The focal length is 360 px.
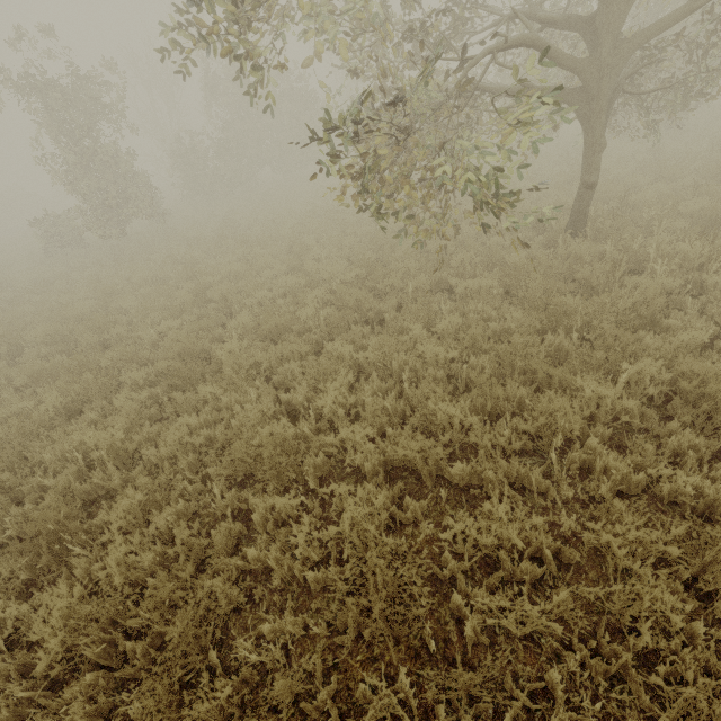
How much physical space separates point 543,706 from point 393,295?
6.46 metres

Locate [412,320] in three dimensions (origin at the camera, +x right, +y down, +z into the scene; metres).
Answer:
(0.93, -0.71, 6.42)

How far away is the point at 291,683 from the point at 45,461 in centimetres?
494

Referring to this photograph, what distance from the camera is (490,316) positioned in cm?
634

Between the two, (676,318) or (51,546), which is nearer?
(51,546)

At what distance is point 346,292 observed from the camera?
745cm

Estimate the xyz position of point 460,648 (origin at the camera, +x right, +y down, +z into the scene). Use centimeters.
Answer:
(80, 231, 289)

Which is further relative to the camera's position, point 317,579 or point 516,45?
point 516,45

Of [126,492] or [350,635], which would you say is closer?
[350,635]

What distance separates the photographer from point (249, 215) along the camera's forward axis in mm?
17172

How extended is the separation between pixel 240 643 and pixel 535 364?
14.3 feet

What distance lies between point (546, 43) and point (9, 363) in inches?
516

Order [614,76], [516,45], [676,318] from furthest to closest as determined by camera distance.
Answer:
[614,76], [516,45], [676,318]

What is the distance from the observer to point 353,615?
9.48 ft

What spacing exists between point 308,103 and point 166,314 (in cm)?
1827

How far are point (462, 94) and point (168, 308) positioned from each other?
8.46 m

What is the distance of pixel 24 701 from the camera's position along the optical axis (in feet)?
9.88

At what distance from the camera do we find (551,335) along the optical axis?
19.1ft

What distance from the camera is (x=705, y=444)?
3629 mm

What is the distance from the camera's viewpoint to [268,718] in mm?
2760

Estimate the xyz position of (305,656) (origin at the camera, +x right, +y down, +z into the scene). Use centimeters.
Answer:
(-46, 249, 303)

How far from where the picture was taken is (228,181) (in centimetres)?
2244

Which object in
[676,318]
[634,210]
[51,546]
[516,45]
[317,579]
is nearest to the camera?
[317,579]
